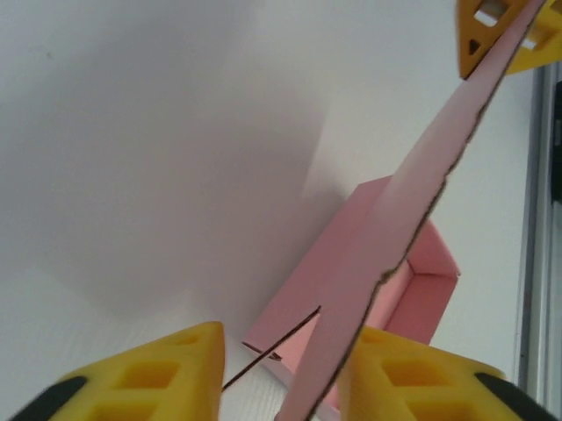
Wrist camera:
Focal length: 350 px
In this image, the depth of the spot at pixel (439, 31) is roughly 399 millimetres.
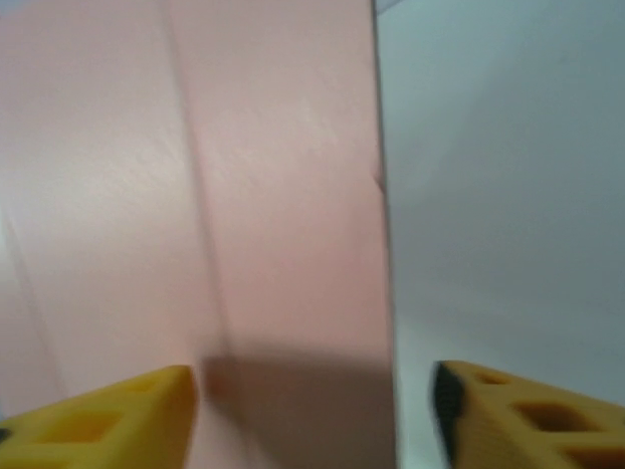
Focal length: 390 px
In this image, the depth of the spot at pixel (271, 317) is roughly 90 millimetres.
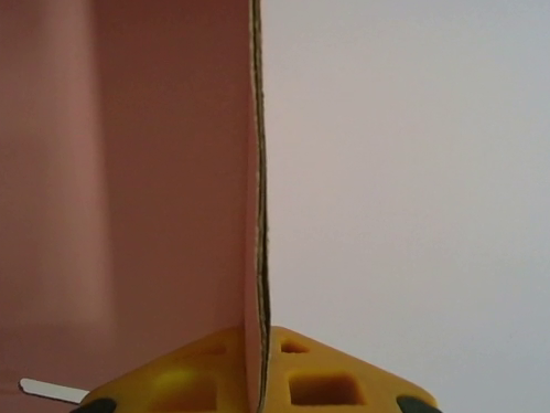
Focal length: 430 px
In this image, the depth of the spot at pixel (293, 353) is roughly 79 millimetres.
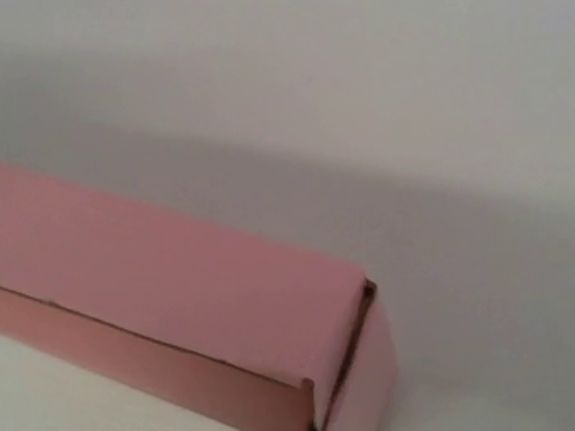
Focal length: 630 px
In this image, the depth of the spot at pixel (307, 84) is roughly 276 millimetres.
